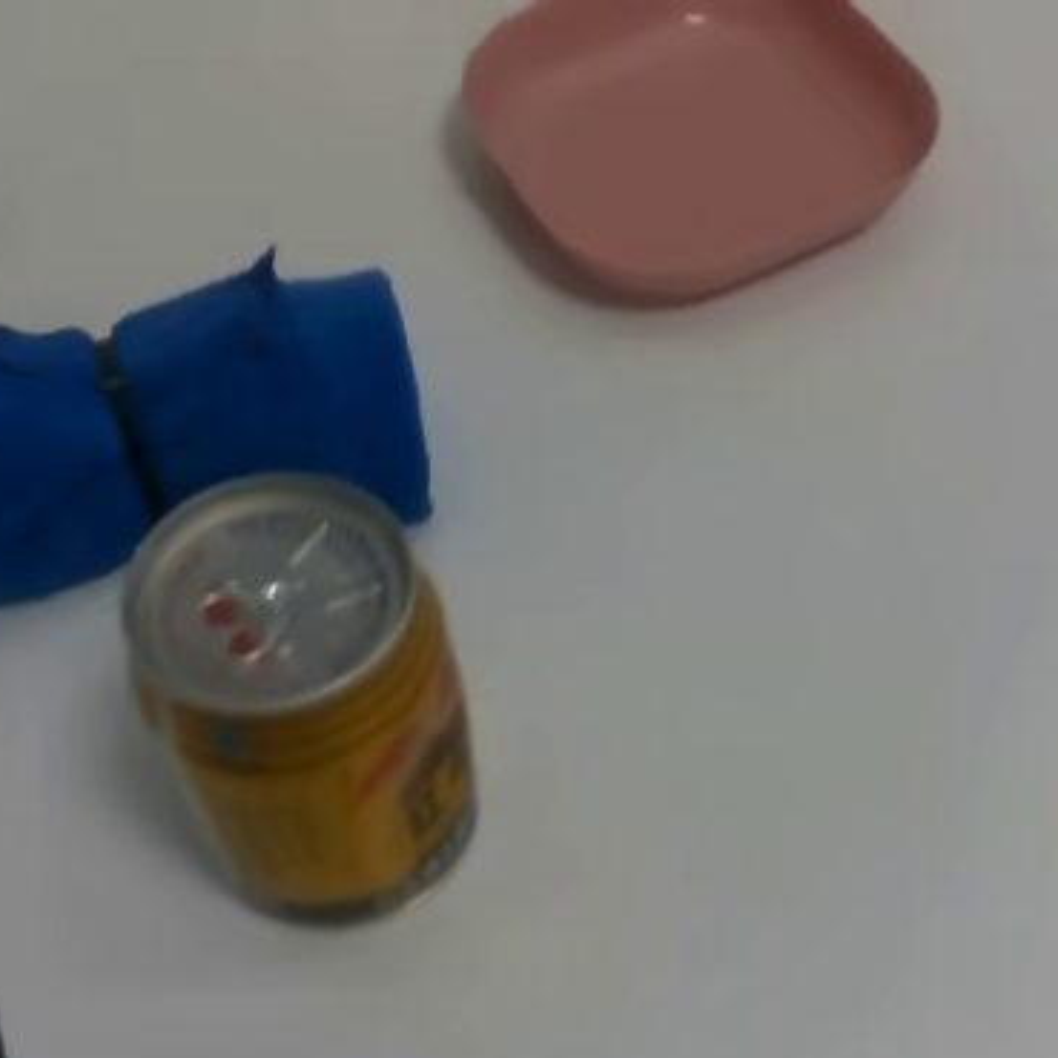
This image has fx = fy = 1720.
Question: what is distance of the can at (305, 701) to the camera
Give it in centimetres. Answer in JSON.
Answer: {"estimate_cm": 34.4}

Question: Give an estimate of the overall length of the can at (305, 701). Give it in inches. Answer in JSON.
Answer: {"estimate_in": 4.1}

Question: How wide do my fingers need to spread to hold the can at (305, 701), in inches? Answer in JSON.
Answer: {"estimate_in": 2.5}

